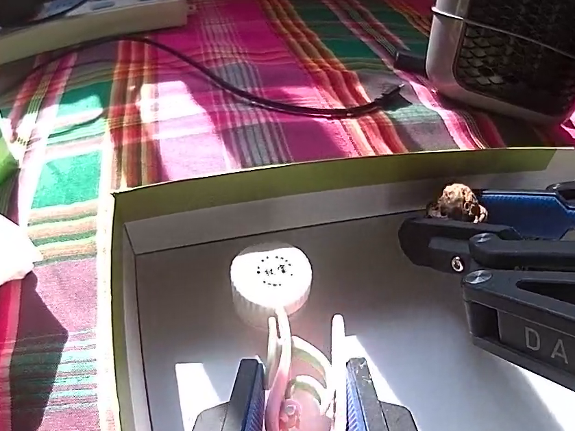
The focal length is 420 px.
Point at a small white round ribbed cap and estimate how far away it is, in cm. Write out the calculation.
Position in the image: (268, 275)
Opposite edges: (233, 299), (308, 260)
Size in pixels = √((308 − 233)² + (299 − 260)²) = 85 px
Physical size ≈ 2.8 cm
Depth = focal length × physical size ÷ size in pixels = 420 × 2.8 ÷ 85 = 13.8 cm
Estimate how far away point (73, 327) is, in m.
0.141
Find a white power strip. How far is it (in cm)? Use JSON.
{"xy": [158, 3], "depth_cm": 28.0}
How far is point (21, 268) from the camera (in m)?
0.146
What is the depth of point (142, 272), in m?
0.155
